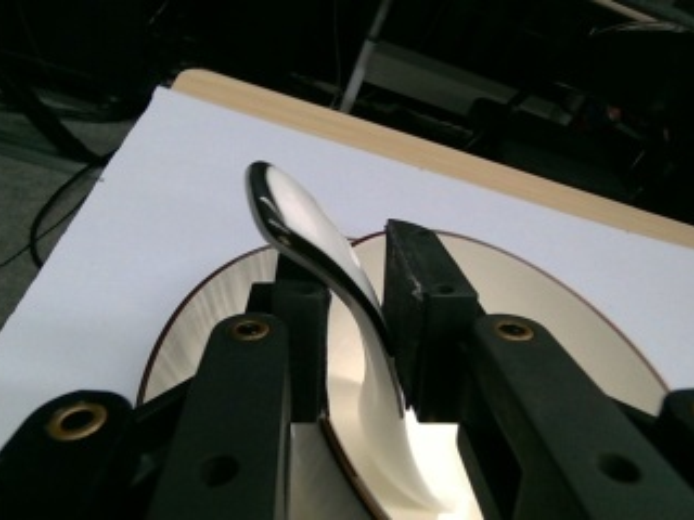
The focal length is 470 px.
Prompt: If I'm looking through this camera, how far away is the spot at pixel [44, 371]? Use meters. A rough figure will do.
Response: 0.15

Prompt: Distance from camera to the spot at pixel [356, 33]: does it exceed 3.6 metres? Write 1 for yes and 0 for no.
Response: 0

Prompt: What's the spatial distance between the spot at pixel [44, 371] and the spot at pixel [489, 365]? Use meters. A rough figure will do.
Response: 0.15

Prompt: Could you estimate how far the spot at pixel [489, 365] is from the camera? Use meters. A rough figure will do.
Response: 0.07

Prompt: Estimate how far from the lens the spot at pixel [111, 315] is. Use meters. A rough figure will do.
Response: 0.18

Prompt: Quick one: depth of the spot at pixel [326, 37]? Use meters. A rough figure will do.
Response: 1.66

